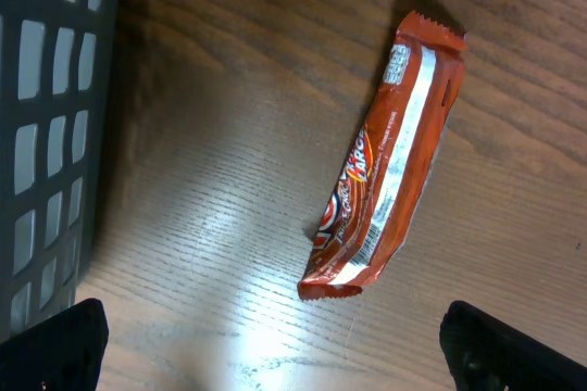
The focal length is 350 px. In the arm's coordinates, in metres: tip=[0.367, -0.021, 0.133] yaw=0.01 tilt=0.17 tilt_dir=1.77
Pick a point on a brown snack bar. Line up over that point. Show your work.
Brown snack bar: at (363, 227)
Spot straight below the gripper: (277, 184)
Gap right in the picture ~ 0.051 m
Gap up in the picture ~ -0.018 m
Picture right, in the arm's axes = (cos(yaw), sin(yaw)) = (cos(0.01), sin(0.01)) = (1.000, 0.010)
Picture up, in the arm's axes = (-sin(yaw), cos(yaw)) = (-0.010, 1.000)
Move = gap right * picture right + gap up * picture up = 0.051 * (1.000, 0.010) + (-0.018) * (-0.010, 1.000) = (0.051, -0.017) m
New position = tip + move = (0.367, -0.021) + (0.051, -0.017) = (0.418, -0.038) m
Length of the move = sqrt(0.051**2 + (-0.017)**2) = 0.054 m
Lined up before moving (within 0.02 m)? 0.054 >= 0.02, so no
